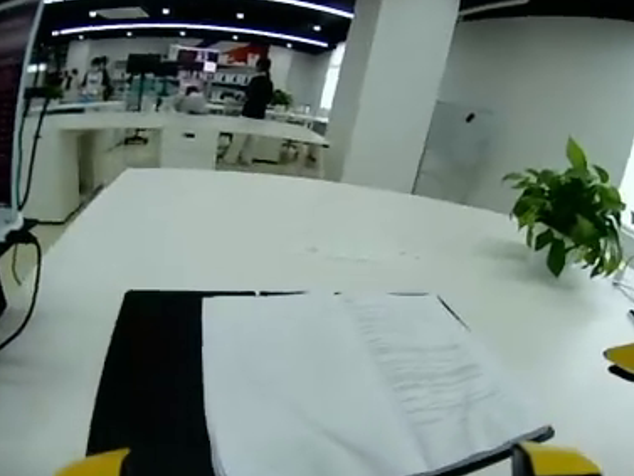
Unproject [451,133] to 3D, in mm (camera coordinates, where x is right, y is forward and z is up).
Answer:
(1385, 3428, 1132)

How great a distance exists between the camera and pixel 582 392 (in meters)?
0.384

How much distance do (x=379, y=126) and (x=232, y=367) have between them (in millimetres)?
2844

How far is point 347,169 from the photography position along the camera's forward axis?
296.9 cm

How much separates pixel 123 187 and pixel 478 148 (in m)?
3.160

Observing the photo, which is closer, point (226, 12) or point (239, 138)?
point (239, 138)

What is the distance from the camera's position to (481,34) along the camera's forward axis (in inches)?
126.31

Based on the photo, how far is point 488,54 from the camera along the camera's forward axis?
10.175 ft

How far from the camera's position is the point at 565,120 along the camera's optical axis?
2.248m

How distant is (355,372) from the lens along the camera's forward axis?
0.360 metres

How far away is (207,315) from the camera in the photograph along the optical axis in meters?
0.420

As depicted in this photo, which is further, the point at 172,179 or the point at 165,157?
the point at 165,157

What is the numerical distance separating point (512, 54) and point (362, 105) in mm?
1722

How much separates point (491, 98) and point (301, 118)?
113.23 inches

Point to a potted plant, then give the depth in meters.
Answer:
(574, 209), 0.748 meters

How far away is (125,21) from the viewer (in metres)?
4.950

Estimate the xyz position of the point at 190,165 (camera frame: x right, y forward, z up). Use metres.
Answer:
(-0.850, 2.278, 0.511)

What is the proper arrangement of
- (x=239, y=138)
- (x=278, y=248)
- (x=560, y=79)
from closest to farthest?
(x=278, y=248)
(x=560, y=79)
(x=239, y=138)
